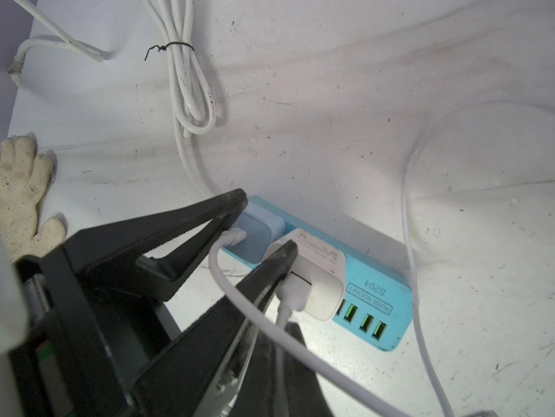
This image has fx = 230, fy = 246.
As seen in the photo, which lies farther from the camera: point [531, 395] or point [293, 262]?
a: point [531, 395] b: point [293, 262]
a
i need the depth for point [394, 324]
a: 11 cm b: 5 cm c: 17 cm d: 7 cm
c
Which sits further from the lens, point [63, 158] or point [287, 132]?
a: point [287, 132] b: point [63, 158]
b
